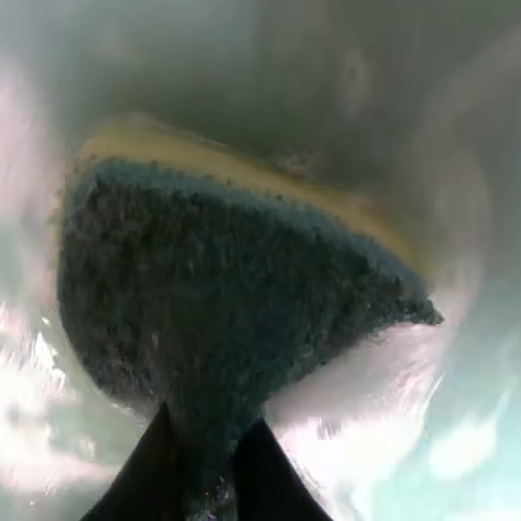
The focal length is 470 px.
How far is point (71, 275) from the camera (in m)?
0.082
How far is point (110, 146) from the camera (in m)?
0.077
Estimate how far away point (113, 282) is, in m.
0.078
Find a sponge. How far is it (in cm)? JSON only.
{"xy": [235, 274], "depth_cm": 7.3}
